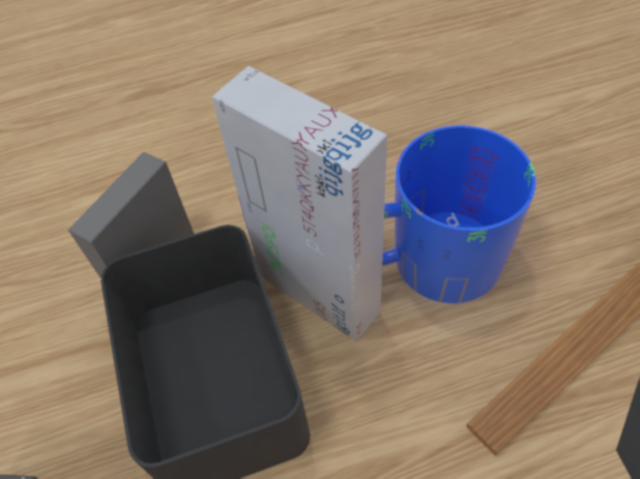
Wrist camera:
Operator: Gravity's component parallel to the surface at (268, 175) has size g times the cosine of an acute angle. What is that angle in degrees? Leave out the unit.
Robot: 0
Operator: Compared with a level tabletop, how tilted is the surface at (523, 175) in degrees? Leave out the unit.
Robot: 89
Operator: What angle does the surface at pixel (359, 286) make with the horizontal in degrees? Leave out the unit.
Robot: 90
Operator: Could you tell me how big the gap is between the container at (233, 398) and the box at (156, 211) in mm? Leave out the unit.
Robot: 4
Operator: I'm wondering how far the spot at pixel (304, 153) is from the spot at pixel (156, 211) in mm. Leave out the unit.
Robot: 175
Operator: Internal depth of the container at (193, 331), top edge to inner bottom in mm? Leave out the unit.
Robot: 72
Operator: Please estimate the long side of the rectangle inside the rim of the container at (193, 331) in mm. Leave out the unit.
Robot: 141
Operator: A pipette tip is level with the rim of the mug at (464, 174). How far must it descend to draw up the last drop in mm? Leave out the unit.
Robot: 94
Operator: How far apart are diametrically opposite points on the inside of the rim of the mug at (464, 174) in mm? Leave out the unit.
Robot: 85
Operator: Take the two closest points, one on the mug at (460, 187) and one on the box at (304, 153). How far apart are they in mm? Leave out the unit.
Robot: 6
